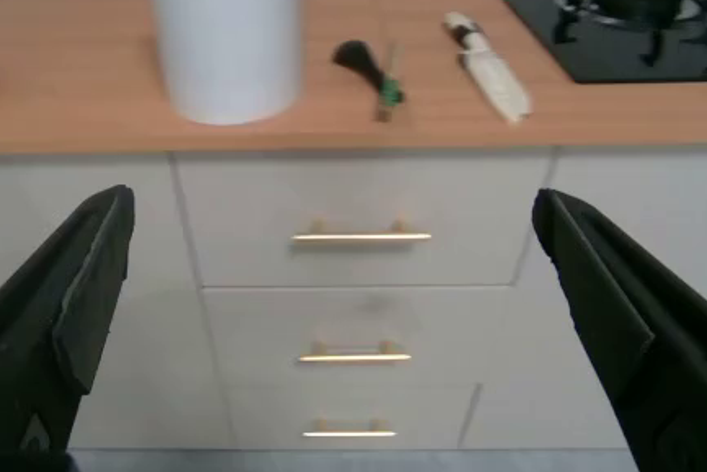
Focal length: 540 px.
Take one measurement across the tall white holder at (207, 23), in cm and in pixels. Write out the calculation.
Physical size: about 12.7 cm
Edge pixels: (158, 25), (300, 20)
Apparent size = sqrt((300 - 158)^2 + (25 - 20)^2) = 142 px
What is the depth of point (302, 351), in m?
0.719
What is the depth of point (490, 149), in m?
0.507
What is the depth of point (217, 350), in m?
0.721
